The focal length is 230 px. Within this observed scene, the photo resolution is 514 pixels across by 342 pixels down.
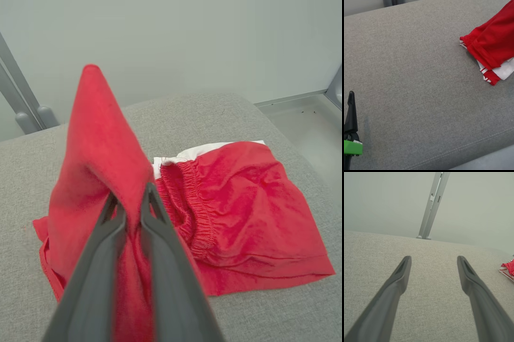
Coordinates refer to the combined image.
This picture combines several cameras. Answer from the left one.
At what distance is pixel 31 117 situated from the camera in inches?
24.65

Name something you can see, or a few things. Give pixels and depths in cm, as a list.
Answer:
- grey frame leg (340,91): 87.0 cm
- pale wall (177,42): 60.1 cm

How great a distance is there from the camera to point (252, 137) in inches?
14.84

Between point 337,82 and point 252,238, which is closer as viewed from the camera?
point 252,238

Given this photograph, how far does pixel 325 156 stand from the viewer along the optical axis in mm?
807

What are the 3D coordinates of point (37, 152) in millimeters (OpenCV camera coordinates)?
(-215, -30, 349)

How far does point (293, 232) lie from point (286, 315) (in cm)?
7.7

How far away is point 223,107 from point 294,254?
0.264m

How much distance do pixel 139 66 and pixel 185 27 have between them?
14.2cm

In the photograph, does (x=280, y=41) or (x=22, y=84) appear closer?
(x=22, y=84)

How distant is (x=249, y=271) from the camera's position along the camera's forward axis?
237 millimetres

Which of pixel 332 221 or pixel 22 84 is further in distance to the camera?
pixel 22 84

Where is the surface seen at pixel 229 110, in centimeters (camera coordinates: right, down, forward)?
(9.5, -10.1, 41.9)

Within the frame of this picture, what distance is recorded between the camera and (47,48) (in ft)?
1.660

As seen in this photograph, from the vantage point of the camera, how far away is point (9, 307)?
21.5 centimetres

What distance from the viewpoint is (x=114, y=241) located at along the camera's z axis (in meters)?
0.073

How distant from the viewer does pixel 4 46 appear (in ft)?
1.537

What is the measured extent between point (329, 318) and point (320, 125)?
30.95 inches
